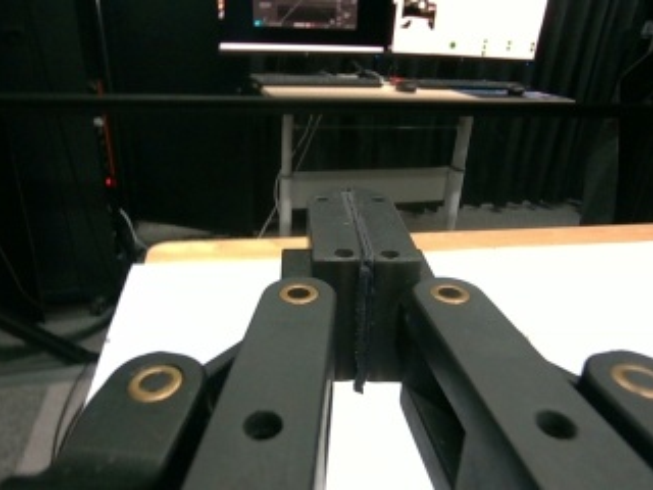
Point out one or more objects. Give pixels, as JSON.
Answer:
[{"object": "desk", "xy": [347, 94]}]

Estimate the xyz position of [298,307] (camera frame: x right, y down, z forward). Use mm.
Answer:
(-5, 10, 73)

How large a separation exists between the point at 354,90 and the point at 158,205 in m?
1.07

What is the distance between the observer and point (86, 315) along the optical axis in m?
1.48

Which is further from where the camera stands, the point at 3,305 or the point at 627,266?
the point at 3,305

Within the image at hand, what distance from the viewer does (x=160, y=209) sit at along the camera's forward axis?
2.01 metres

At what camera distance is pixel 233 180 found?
1.97 meters

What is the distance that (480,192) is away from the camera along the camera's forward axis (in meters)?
2.76

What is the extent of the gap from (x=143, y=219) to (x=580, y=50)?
245.6 cm

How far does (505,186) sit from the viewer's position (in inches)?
108.80

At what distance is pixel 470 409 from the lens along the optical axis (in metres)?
0.06

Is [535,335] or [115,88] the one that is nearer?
[535,335]

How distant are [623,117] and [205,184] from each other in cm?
157.3

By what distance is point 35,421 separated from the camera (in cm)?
110.0

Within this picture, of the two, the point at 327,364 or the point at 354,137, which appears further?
the point at 354,137

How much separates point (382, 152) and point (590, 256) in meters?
1.91

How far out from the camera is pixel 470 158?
263.9 cm

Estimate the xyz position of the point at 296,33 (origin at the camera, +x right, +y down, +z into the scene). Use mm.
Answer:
(-105, -746, 1551)
